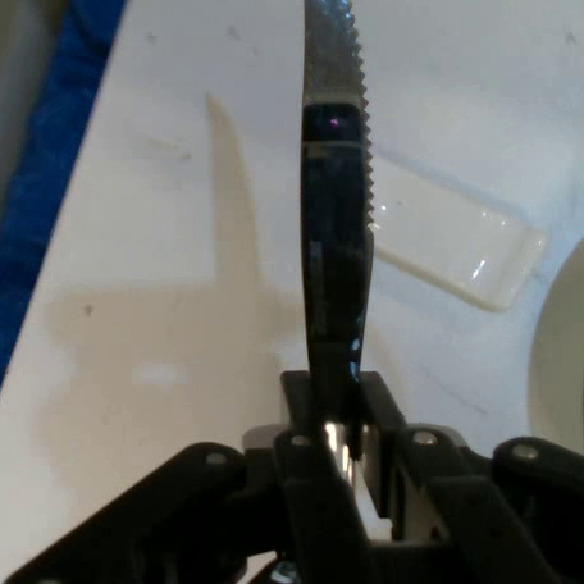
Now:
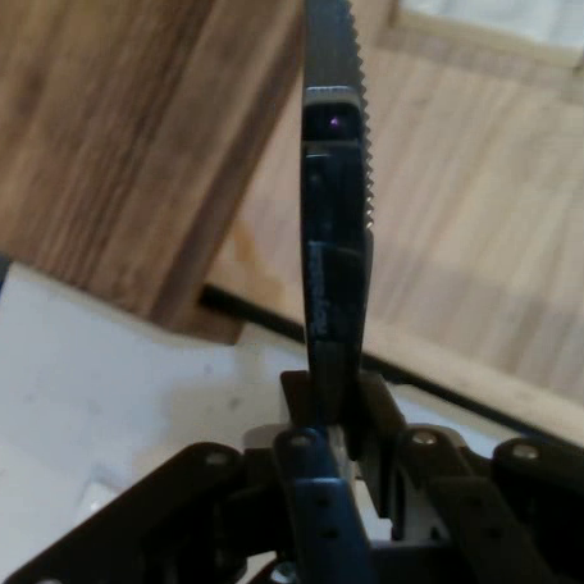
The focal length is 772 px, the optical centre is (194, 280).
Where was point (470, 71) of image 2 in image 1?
out of view
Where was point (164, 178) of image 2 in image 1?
out of view
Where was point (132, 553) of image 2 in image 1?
on the gripper
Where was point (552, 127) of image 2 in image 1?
out of view
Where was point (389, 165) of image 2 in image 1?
out of view
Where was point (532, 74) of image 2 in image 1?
out of view
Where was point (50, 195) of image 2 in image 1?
out of view
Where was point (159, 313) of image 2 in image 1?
out of view
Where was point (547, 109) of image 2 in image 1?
out of view
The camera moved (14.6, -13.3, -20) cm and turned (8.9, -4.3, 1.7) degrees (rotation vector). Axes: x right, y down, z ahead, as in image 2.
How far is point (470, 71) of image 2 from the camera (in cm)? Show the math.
In image 1: out of view, so can't triangulate
Estimated depth: about 45.8 cm
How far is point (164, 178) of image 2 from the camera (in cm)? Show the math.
In image 1: out of view, so can't triangulate
Estimated depth: about 37.7 cm
